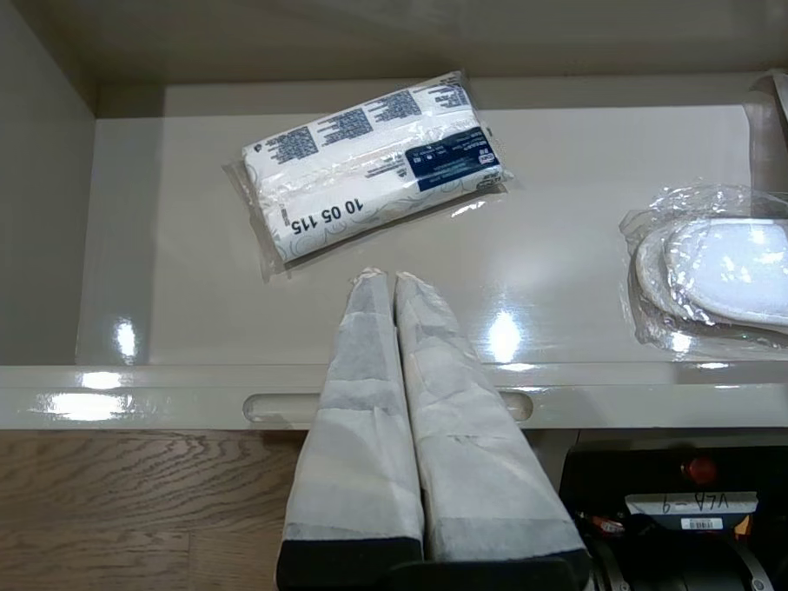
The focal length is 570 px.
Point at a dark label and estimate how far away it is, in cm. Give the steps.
Position in the image: (453, 160)
Endpoints: (412, 171), (489, 144)
Size in pixels = sqrt((489 - 412)^2 + (171 - 144)^2) = 82 px
Real size ≈ 6.6 cm
Depth = focal length * real size / size in pixels = 570 * 6.6 / 82 = 45.9 cm
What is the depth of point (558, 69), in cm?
47.9
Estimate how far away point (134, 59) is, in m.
0.46
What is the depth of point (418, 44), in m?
0.45
